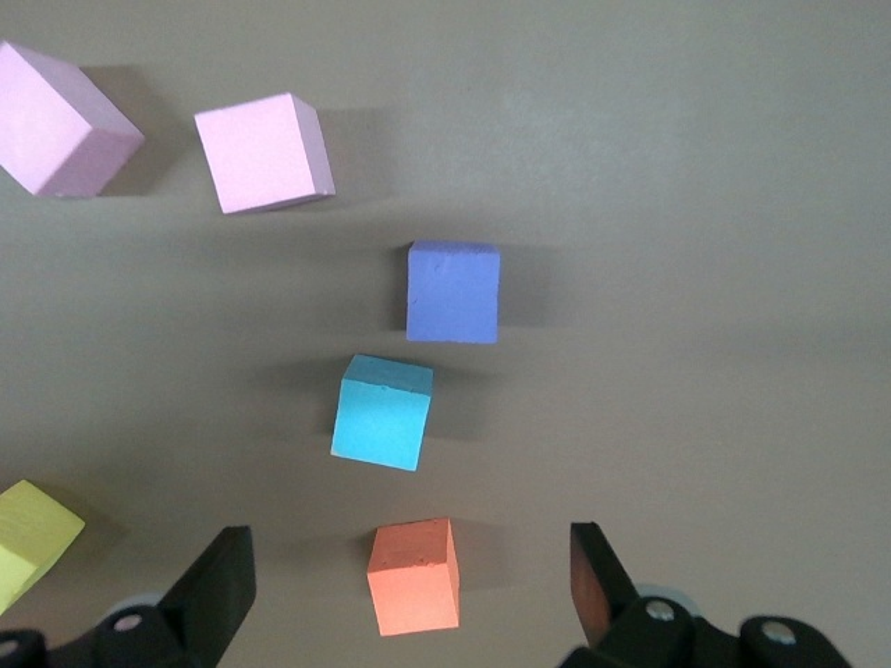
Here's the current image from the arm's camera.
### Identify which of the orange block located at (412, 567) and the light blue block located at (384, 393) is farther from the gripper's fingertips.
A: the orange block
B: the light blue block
A

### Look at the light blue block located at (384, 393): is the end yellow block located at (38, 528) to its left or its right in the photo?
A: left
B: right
A

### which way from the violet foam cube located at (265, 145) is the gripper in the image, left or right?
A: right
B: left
A

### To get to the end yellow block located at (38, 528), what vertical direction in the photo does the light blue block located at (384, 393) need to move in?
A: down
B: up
A

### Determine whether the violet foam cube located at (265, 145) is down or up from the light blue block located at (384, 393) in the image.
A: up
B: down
A

